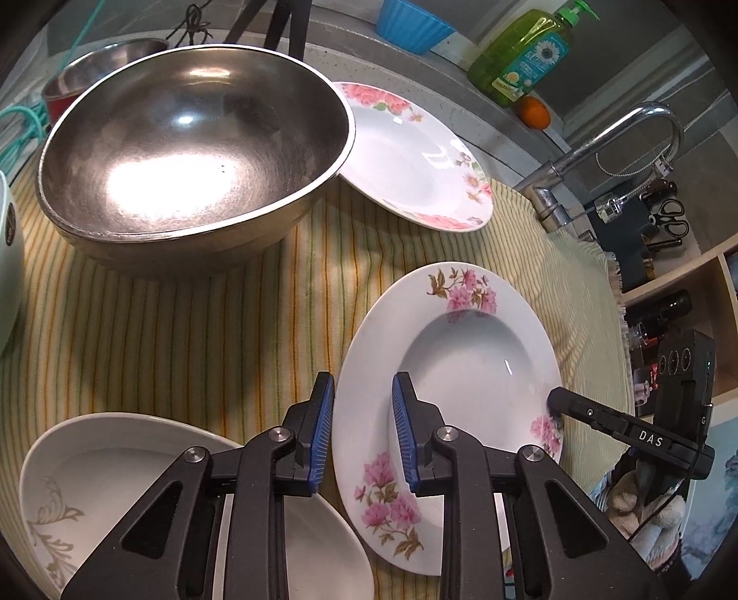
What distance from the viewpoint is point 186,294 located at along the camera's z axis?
12.2cm

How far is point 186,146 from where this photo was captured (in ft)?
0.395

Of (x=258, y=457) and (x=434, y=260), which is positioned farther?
(x=434, y=260)

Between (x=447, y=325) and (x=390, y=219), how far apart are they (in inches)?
3.41

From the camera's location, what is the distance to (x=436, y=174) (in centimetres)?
23.2

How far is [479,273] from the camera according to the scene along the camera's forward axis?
6.86 inches

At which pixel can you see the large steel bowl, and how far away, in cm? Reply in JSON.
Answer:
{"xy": [193, 153], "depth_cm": 12.4}

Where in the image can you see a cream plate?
[108, 489]

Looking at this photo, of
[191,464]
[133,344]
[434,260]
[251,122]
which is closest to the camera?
[191,464]

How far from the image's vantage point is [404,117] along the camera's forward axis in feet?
0.753

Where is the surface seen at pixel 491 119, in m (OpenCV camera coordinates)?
(0.205, -0.301, 0.352)

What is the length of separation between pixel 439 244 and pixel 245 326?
149mm

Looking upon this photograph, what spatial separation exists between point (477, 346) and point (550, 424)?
0.106 m

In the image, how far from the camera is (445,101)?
0.325 m

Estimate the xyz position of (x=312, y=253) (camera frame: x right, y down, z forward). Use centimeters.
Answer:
(-3.0, -3.0, 16.0)

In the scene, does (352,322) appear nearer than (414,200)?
Yes

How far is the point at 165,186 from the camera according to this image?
0.391ft

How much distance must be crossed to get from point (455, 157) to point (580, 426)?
0.341m

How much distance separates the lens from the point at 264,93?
11.8cm
